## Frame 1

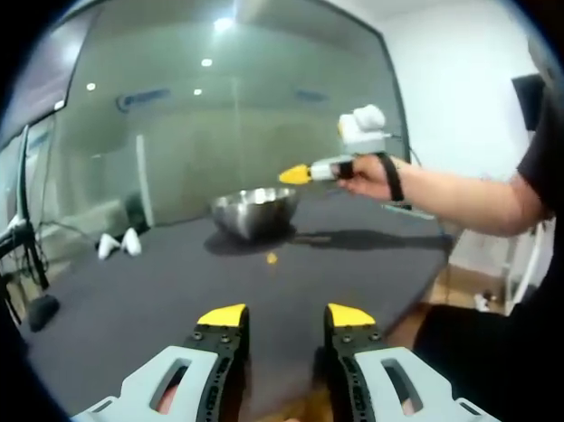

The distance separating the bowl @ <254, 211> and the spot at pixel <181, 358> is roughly 27.3 cm.
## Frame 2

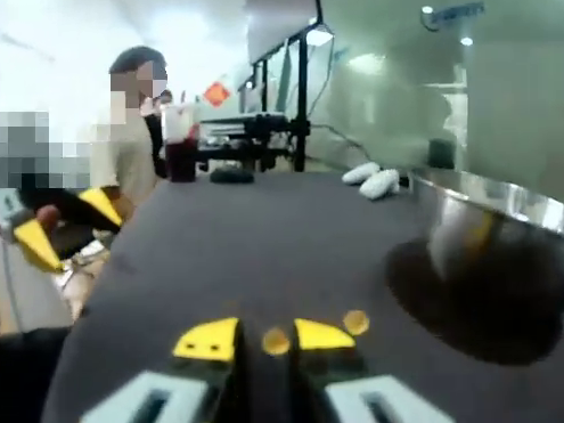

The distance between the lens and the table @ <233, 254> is 22.0 cm.
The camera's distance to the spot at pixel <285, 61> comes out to 66.0 cm.
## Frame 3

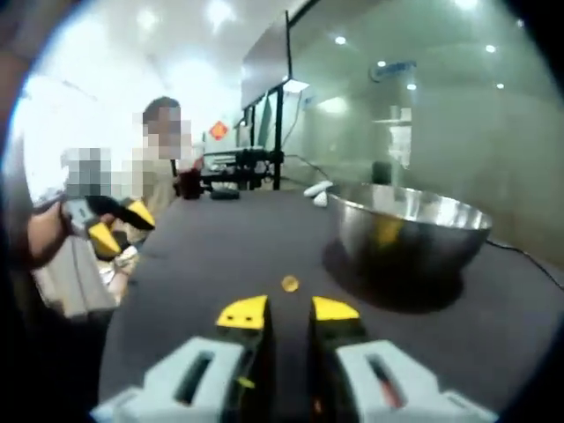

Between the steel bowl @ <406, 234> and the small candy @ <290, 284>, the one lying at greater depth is the small candy.
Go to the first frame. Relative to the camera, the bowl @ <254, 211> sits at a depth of 31.6 cm.
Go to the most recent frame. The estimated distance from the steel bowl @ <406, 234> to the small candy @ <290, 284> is 11.9 cm.
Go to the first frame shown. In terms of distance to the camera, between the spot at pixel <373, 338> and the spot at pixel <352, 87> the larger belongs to the spot at pixel <352, 87>.
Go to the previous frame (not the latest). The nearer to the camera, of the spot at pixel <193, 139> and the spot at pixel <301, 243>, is the spot at pixel <301, 243>.
